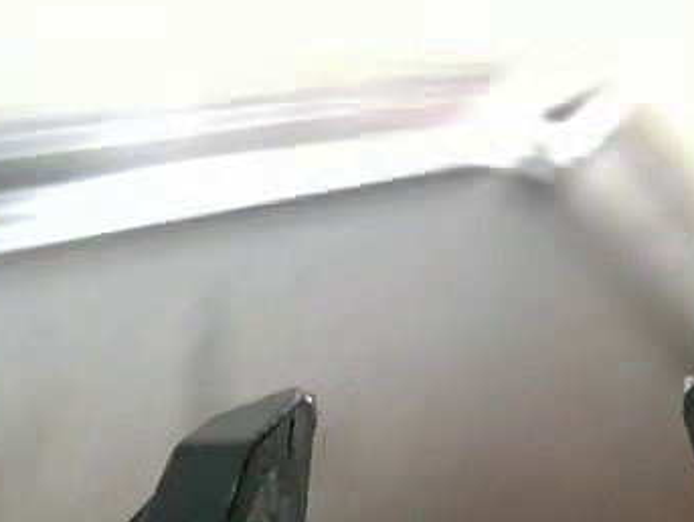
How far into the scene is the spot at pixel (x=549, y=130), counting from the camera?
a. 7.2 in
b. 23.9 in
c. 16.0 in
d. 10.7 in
d

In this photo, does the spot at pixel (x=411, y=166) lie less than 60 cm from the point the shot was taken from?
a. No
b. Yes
b

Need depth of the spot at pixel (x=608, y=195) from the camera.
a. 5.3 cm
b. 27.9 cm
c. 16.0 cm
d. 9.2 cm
b

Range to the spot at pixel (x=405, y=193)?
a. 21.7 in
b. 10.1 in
b

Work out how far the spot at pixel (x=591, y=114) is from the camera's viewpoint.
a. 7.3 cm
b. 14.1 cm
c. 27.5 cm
c

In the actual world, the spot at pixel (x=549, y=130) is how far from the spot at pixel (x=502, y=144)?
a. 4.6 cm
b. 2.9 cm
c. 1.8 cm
c

